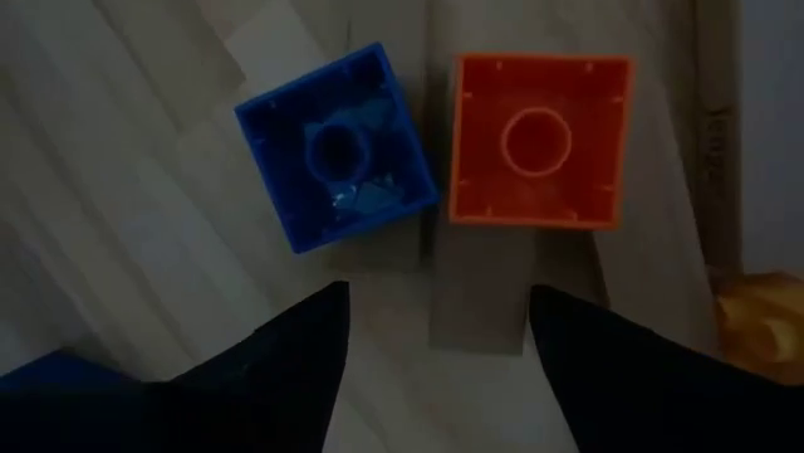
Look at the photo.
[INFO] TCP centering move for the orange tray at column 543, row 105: Right 1.7 cm, then up 5.0 cm.
